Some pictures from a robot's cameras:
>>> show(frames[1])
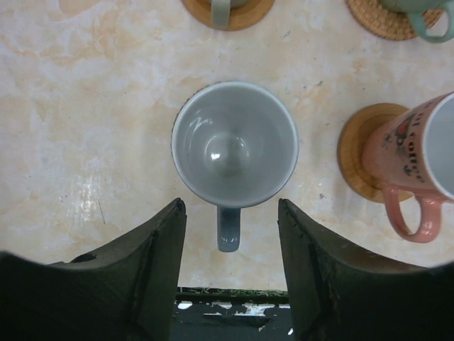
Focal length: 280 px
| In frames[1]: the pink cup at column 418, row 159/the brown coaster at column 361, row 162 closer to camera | the pink cup |
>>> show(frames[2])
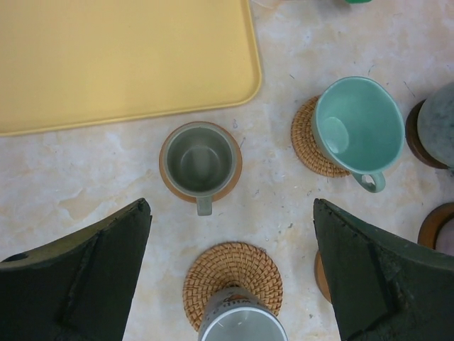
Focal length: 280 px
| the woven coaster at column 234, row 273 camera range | 296 millimetres |
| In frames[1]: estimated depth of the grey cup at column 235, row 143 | 233 millimetres |
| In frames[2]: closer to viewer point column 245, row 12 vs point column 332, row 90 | point column 332, row 90 |
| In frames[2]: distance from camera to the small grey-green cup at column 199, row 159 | 297 millimetres |
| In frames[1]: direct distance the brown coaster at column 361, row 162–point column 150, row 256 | 214 millimetres |
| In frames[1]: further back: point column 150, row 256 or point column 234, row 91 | point column 234, row 91 |
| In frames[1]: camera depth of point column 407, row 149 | 169 millimetres |
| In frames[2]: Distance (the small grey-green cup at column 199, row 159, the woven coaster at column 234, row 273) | 126 millimetres |
